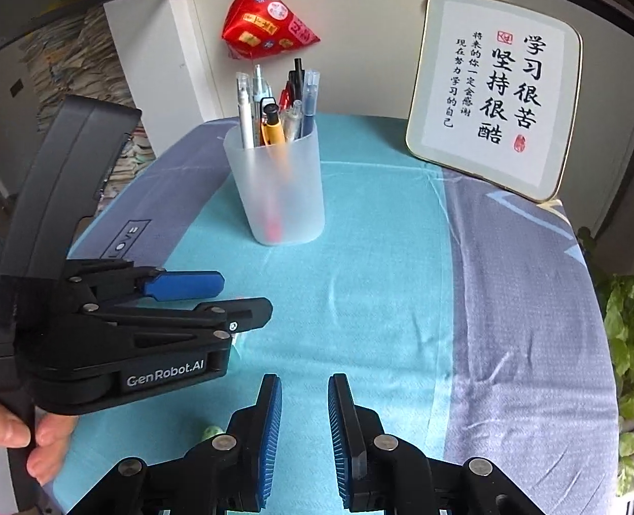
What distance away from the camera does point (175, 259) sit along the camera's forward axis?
27.4 centimetres

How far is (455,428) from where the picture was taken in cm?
14.9

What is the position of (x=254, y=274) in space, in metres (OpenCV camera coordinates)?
(-0.051, 0.013, 0.250)

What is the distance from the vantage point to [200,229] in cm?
30.1

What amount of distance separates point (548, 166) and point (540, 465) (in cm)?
29.9

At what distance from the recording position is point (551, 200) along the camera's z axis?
0.294 meters

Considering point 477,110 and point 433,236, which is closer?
point 433,236

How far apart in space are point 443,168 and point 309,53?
462 mm

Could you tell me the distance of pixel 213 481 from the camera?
5.6cm

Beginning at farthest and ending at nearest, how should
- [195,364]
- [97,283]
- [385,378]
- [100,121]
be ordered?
[385,378]
[97,283]
[195,364]
[100,121]

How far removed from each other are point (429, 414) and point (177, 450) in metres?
0.156

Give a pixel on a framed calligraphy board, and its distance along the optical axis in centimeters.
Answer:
(493, 91), 28.1 centimeters

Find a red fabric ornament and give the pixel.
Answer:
(268, 18)

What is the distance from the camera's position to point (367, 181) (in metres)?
0.330

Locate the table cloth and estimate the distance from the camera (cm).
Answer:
(511, 311), 20.1 cm

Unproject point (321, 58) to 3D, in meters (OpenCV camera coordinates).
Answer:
(0.013, -0.449, 0.597)

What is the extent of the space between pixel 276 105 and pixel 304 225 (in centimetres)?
10.6

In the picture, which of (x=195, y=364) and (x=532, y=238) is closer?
(x=195, y=364)

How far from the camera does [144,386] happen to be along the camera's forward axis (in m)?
0.089

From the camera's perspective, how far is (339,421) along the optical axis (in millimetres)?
85
